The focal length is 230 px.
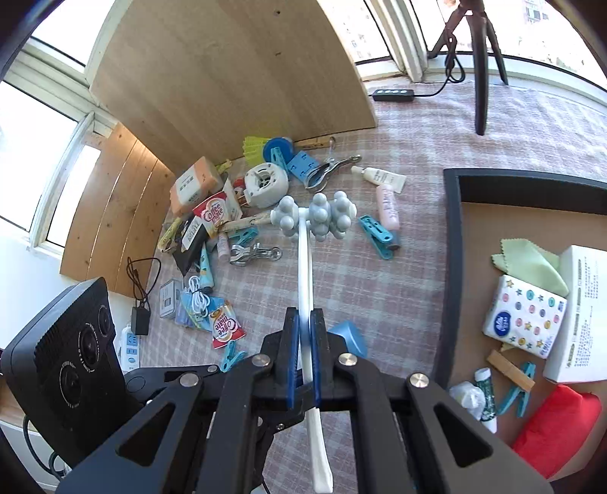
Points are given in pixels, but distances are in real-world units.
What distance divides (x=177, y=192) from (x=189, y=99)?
181 mm

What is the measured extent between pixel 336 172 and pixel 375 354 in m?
0.23

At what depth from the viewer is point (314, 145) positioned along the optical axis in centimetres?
32.2

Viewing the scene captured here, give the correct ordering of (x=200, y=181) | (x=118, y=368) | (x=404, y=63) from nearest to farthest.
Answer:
1. (x=118, y=368)
2. (x=404, y=63)
3. (x=200, y=181)

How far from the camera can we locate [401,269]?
21.6cm

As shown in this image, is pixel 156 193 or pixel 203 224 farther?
pixel 156 193

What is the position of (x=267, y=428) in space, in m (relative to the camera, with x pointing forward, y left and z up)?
(0.086, 0.017, -0.083)

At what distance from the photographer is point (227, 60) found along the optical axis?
23.1 cm

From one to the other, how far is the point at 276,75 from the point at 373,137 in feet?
0.52

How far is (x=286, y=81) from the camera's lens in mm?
251

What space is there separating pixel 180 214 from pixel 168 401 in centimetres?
42.0

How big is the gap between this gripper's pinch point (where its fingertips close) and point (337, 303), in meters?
0.12

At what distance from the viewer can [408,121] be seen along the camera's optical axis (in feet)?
0.84

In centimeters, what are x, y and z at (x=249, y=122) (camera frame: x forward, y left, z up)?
(33.7, 9.1, 21.4)

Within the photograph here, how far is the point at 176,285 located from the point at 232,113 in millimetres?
322

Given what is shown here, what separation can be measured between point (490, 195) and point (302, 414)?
0.24m

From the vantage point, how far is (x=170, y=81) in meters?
0.27

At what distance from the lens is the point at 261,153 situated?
1.112ft

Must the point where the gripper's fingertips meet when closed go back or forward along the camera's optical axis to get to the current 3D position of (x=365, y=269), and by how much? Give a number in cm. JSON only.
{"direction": "forward", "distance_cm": 10.8}

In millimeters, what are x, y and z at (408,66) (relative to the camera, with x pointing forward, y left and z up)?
(245, -160, 284)

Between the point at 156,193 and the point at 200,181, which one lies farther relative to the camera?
the point at 156,193

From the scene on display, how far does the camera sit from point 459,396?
0.13 metres

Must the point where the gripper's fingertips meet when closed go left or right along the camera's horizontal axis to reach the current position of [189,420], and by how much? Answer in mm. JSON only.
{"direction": "left", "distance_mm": 32}

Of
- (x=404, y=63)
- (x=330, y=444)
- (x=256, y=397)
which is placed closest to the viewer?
(x=256, y=397)

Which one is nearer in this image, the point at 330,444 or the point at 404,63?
the point at 330,444

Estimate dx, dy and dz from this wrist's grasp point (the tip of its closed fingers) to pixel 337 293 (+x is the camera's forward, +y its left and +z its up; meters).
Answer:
(0.116, -0.034, -0.007)

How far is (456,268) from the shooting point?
0.489ft
